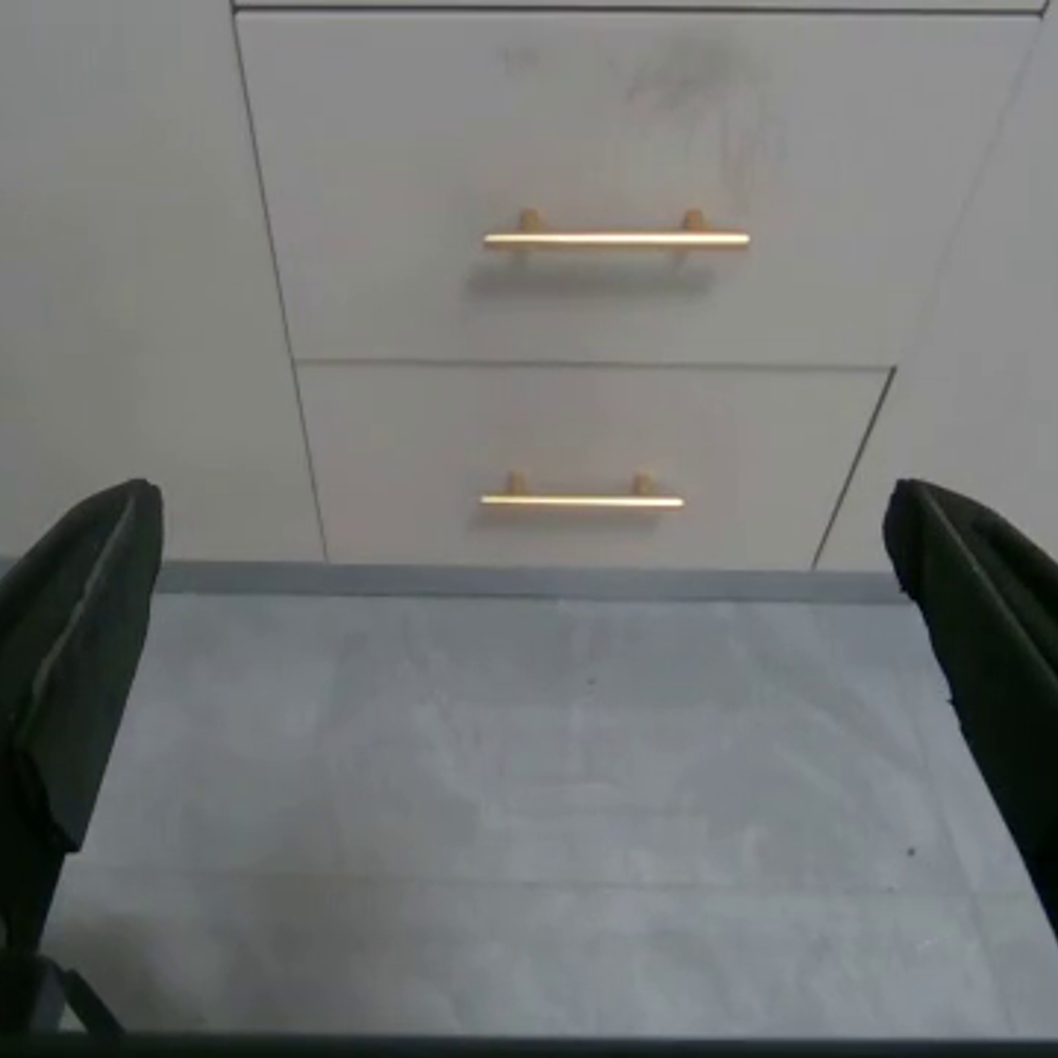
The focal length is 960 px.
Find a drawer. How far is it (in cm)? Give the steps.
Pixel: (789, 121)
Edge pixels: (267, 185), (966, 191)
Size in pixels = √((966 - 267)² + (191 - 185)²) = 699 px
Physical size ≈ 40.3 cm
Distance = focal length × physical size / size in pixels = 960 × 40.3 / 699 = 55.3 cm
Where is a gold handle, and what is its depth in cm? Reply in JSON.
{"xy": [533, 236], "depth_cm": 57.0}
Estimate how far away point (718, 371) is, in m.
0.661
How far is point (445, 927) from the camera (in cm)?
67.2
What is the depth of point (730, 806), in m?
0.715
